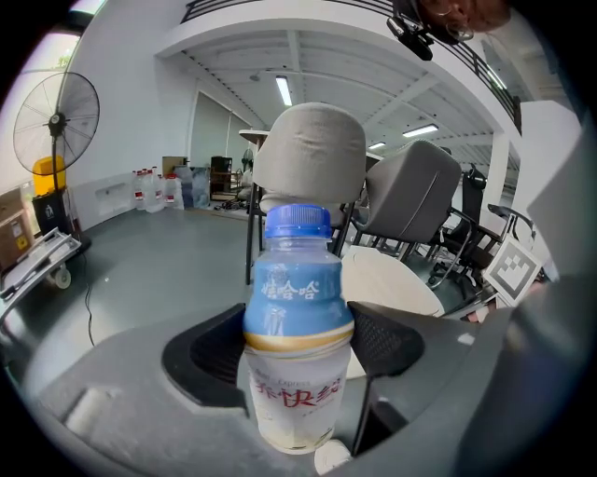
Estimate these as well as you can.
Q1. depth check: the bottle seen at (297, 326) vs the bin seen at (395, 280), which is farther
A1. the bin

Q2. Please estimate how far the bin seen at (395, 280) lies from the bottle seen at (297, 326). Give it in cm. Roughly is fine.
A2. 36 cm

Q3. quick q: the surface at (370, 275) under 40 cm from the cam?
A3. yes

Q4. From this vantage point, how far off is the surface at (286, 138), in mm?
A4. 347 mm

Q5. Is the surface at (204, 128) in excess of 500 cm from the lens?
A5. no

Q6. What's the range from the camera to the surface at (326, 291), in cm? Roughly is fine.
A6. 7 cm

